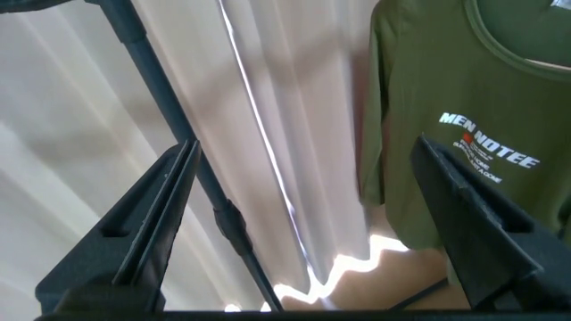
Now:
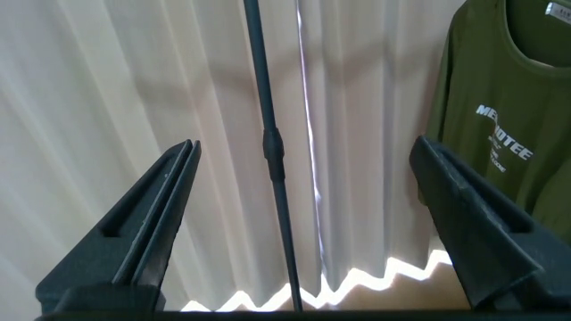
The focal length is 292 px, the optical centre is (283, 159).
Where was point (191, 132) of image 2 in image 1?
[126, 180]
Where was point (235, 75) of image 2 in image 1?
[161, 105]
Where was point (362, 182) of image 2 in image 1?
[335, 183]
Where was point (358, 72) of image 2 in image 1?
[312, 72]
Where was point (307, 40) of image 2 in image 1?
[243, 49]
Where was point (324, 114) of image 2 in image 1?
[281, 126]
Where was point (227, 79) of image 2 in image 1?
[152, 113]
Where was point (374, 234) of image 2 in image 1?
[355, 226]
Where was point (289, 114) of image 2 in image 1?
[240, 135]
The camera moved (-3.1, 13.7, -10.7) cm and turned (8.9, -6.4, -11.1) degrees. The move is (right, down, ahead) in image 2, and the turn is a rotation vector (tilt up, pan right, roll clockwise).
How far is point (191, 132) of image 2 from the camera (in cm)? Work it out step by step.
In image 1: (126, 180)
Lens distortion: small
Without the rotation = (126, 180) rotated by (-8.9, 6.4, 11.1) degrees = (158, 197)
Parallax in y = 197 − 132 = 65 px
Pixels from centre = 197 − 159 = 38 px
Depth = (focal length × move down − pixels from centre × move ahead) / parallax = (292 × 13.7 − 38 × (-10.7)) / 65 = (4000.4 − (-406.6)) / 65 = 4407 / 65 = 67.8 cm
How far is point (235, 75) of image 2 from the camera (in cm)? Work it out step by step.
In image 1: (161, 105)
Lens distortion: small
Without the rotation = (161, 105) rotated by (-8.9, 6.4, 11.1) degrees = (207, 134)
Parallax in y = 134 − 75 = 59 px
Pixels from centre = 134 − 159 = -25 px
Depth = (focal length × move down − pixels from centre × move ahead) / parallax = (292 × 13.7 − (-25) × (-10.7)) / 59 = (4000.4 − 267.5) / 59 = 3732.9 / 59 = 63.3 cm
